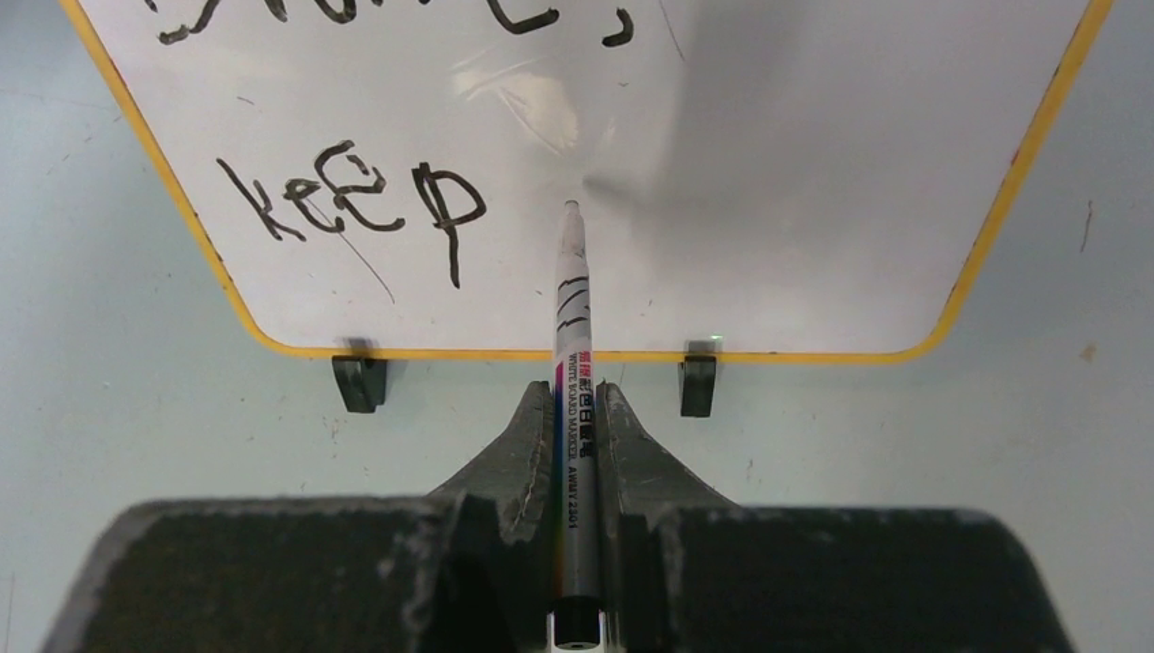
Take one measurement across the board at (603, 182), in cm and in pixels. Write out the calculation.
Real size ≈ 28.3 cm
Edges: (163, 182), (1021, 182)
Size in the image = 1021 - 163 = 858 px
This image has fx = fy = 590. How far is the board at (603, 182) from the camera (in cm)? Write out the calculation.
Depth = focal length · real size / size in the image = 590 · 28.3 / 858 = 19.5 cm
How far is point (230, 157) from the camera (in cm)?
19.5
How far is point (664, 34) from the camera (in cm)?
15.8
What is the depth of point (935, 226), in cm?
19.0
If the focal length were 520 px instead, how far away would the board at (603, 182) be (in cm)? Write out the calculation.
Depth = focal length · real size / size in the image = 520 · 28.3 / 858 = 17.2 cm
